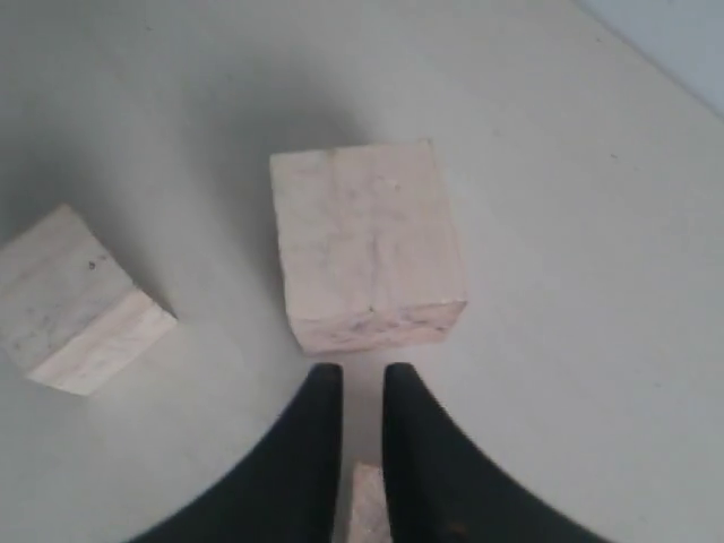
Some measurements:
- Planning a pinch grasp on the largest cube at pixel column 368, row 260: how wide is it? Reply in plain English.
- About 7.5 cm across.
- What depth does the camera see the largest cube at pixel column 368, row 260 at? Reply in plain English.
- It's 23.0 cm away.
